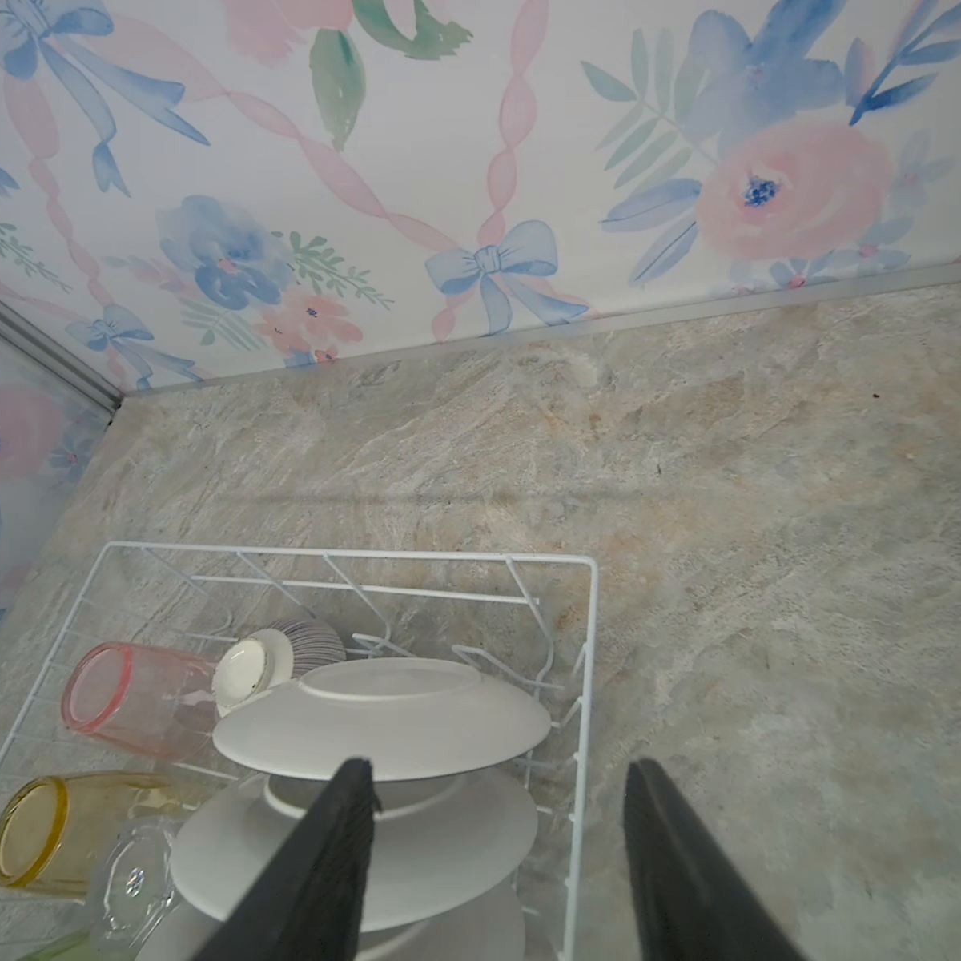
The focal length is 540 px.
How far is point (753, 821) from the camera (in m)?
0.32
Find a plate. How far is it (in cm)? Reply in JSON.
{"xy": [419, 715], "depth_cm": 27.9}
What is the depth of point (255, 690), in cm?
39.5
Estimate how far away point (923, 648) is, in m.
0.34
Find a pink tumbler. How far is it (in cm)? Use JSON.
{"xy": [135, 692], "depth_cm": 40.7}
